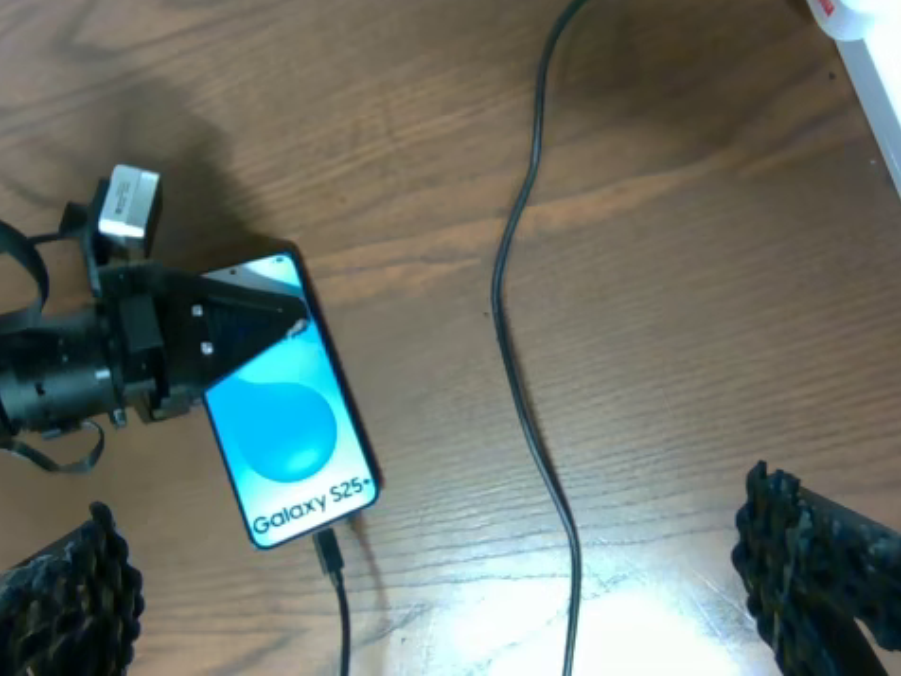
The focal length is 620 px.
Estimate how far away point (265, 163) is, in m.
0.388
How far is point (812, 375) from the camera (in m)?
0.296
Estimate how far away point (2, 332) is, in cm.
28.4
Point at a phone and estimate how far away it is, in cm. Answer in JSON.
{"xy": [279, 404], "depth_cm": 35.1}
